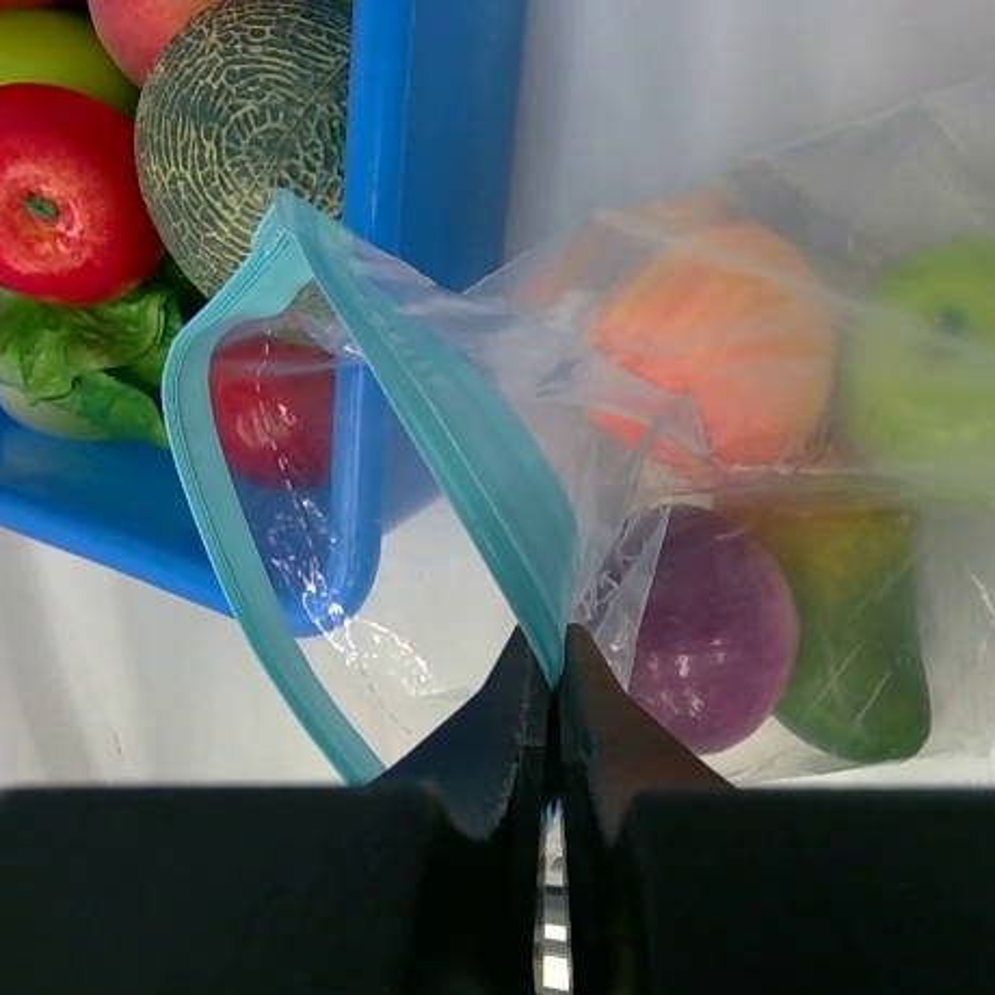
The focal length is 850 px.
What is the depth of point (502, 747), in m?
0.089
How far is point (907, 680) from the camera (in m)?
0.284
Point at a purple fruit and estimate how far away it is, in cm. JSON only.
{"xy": [719, 628], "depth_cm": 24.7}
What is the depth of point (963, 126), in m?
0.279
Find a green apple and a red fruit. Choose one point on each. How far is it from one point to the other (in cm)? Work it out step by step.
Green apple: pixel (978, 366), depth ~ 24.7 cm
Red fruit: pixel (37, 161), depth ~ 29.5 cm
Difference across the image ~ 31.7 cm
Depth difference = 29.5 - 24.7 = 4.8 cm
Total distance = sqrt(difference across the image**2 + depth difference**2) = sqrt(31.7**2 + 4.8**2) = 32.1 cm
